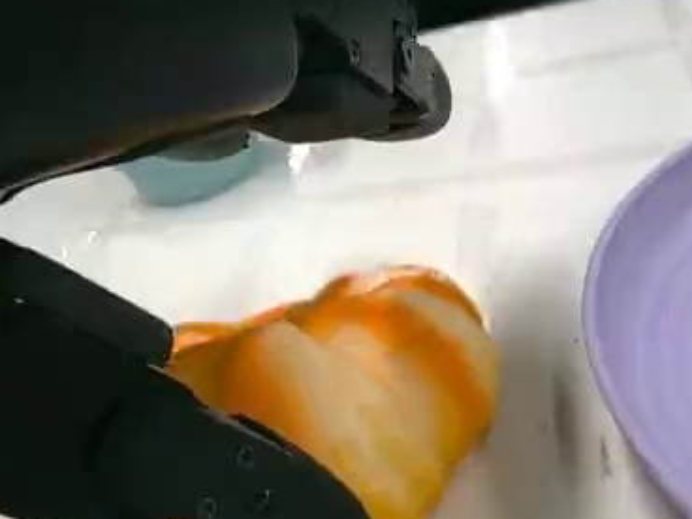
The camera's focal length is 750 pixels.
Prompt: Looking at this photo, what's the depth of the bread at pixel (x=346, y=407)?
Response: 15.0 cm

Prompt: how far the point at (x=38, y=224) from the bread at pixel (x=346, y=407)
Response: 28.6 cm

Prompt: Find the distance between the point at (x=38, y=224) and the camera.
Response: 38.2 cm

